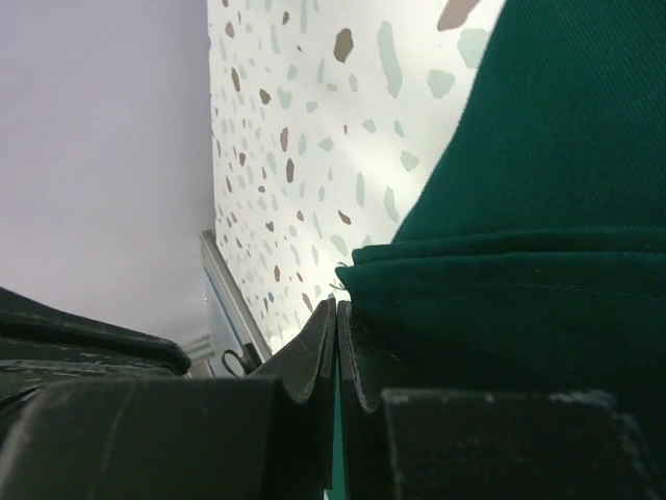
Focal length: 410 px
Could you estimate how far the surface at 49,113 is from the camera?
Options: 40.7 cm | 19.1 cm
40.7 cm
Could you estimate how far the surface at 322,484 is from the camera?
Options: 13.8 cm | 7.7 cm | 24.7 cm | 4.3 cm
7.7 cm
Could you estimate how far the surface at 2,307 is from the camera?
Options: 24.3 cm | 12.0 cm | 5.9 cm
12.0 cm
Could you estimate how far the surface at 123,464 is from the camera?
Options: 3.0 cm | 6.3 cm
3.0 cm
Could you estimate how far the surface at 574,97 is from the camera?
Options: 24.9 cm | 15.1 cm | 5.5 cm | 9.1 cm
9.1 cm
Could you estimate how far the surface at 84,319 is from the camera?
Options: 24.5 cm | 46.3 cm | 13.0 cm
13.0 cm
